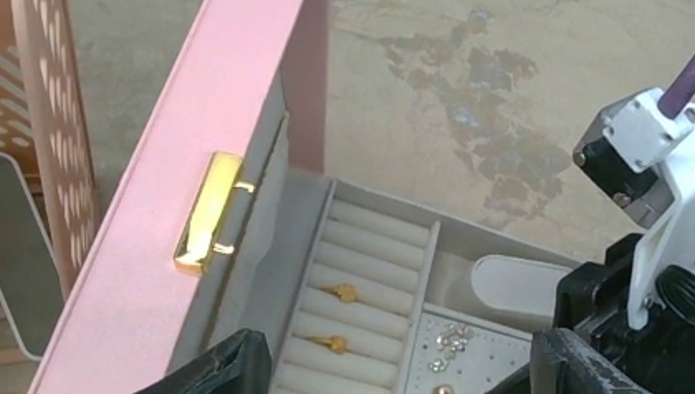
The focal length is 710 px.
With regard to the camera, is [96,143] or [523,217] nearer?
[96,143]

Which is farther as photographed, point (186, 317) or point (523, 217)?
point (523, 217)

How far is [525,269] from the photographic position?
0.38 meters

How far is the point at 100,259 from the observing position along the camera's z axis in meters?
0.18

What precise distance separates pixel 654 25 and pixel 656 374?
0.48m

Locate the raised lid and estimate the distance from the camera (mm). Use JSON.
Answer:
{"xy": [214, 120], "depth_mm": 195}

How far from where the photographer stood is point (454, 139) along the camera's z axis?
1.691 ft

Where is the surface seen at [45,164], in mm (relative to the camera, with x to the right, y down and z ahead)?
(-80, -8, 203)

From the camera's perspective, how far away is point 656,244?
0.22 m

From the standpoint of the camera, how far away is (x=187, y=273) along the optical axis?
17.6 cm

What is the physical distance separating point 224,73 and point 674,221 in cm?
14.4

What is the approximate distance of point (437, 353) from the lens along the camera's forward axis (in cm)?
36.3

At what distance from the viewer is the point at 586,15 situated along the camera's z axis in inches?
23.79

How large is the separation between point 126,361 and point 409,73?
1.306ft

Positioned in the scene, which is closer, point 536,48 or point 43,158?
point 43,158

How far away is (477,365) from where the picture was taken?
36.4 cm

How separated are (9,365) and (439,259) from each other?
0.23m

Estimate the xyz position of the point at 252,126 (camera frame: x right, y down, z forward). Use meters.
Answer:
(-0.024, -0.019, 0.196)
